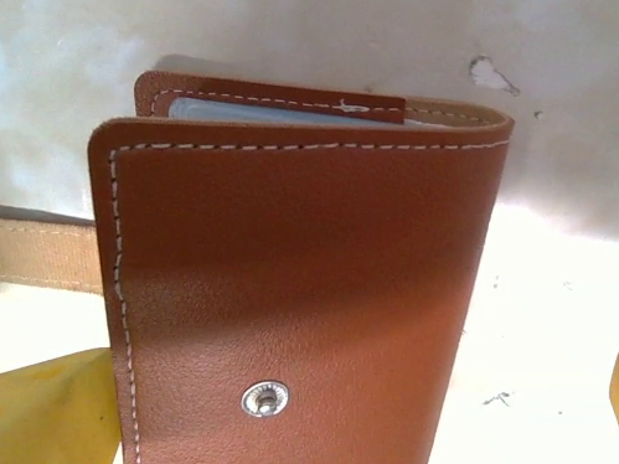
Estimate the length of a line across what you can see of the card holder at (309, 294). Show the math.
Physical size ≈ 6.4 cm
Opposite edges: (102, 277), (474, 277)
Apparent size = 474 − 102 = 372 px
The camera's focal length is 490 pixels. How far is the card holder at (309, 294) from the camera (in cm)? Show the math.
Distance from the camera = focal length × physical size / apparent size = 490 × 6.4 / 372 = 8.4 cm
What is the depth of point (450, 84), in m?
0.104
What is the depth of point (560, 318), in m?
0.128
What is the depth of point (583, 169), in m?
0.111
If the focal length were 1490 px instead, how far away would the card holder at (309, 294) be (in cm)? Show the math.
Distance from the camera = focal length × physical size / apparent size = 1490 × 6.4 / 372 = 25.6 cm
